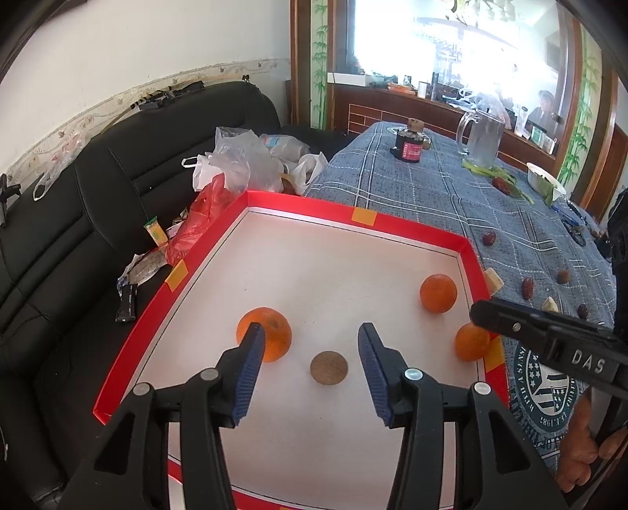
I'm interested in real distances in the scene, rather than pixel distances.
How far is the point at x=256, y=340 from the point at x=459, y=343? 0.153 m
nearer the camera? the point at x=459, y=343 or the point at x=231, y=75 the point at x=459, y=343
Compared with the tray at x=469, y=251, is the brown fruit at x=329, y=368 closer to the camera? Write 1 for yes and 0 for no. 1
In this photo, does the point at x=256, y=340 lie less than 0.044 m from the point the shot was taken from? Write 1 for yes and 0 for no. 0
How far away does the point at x=313, y=438 sit from the point where this was shot? 0.119 m
